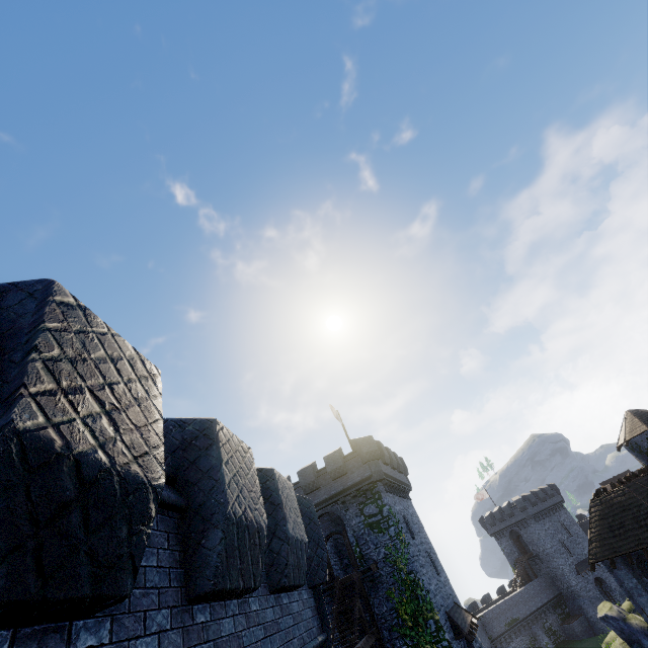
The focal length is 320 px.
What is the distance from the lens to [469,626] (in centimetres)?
2144

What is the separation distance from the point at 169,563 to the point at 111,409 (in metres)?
1.83

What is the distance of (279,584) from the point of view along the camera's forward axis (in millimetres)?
5051

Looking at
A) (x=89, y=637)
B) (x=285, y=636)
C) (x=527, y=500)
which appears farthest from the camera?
(x=527, y=500)

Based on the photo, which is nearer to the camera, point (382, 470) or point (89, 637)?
point (89, 637)

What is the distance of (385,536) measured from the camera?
22.2 m

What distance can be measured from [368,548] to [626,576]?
1770 centimetres

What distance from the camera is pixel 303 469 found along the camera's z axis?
25906mm

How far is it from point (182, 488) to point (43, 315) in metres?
2.59

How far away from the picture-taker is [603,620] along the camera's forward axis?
23359mm

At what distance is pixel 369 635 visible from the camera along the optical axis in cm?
1797

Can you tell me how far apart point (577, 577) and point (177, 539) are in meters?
71.7

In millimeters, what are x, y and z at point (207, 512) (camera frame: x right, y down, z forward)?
(-1275, 2058, 3531)

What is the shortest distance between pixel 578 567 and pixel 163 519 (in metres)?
72.6

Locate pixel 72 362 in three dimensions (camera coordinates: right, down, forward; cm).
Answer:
(-164, 25, 212)

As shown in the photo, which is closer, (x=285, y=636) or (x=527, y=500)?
(x=285, y=636)

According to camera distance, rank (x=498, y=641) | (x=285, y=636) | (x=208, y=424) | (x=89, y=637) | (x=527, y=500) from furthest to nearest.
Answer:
(x=527, y=500), (x=498, y=641), (x=285, y=636), (x=208, y=424), (x=89, y=637)

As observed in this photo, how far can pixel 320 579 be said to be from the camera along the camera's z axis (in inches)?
290

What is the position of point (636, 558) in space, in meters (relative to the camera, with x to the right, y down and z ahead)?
(21.04, 15.79, 21.83)

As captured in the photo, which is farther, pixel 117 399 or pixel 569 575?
pixel 569 575

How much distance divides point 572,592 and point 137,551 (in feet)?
237

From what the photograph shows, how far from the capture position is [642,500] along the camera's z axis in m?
22.1

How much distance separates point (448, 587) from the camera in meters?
25.2
